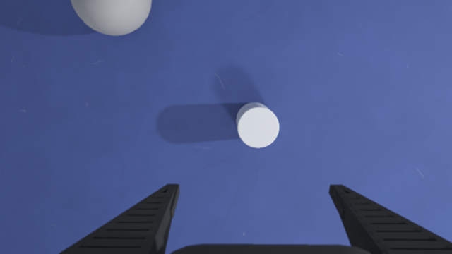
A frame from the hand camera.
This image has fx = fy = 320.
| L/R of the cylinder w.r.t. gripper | Right. |
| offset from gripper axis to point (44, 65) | 17.4 cm left, 2.2 cm up. |
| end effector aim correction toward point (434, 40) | 16.5 cm right, 4.3 cm up. |
